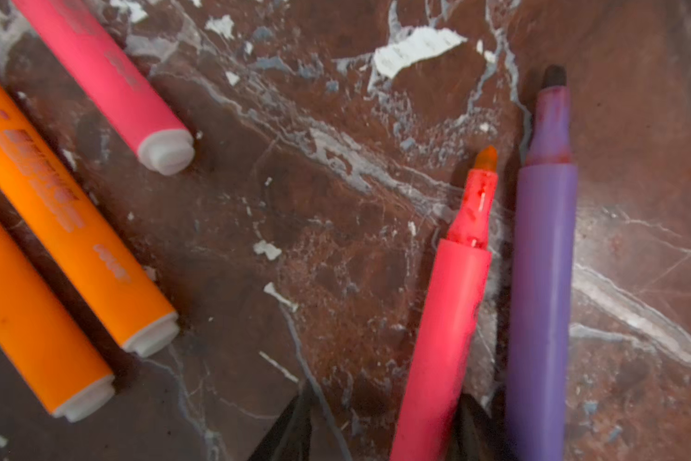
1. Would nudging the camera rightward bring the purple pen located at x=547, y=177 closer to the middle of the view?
Yes.
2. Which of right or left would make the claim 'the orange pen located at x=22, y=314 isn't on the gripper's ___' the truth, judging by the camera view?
Right.
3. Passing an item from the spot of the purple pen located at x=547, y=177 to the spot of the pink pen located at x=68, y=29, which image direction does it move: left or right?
Left.
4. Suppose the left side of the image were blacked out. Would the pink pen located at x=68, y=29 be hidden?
Yes.
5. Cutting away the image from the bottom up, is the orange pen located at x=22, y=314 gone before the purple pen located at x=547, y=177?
Yes.
